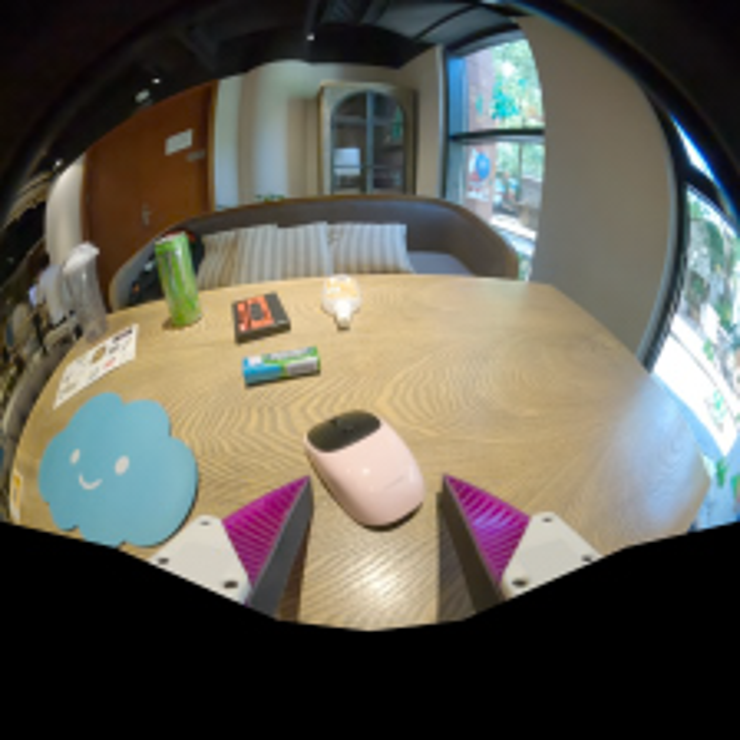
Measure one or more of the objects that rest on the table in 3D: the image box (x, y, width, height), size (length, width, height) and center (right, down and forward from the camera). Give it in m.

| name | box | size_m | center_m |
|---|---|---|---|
| pink computer mouse | [304, 410, 119, 115] | [0.093, 0.061, 0.030] | [-0.004, 0.072, 0.202] |

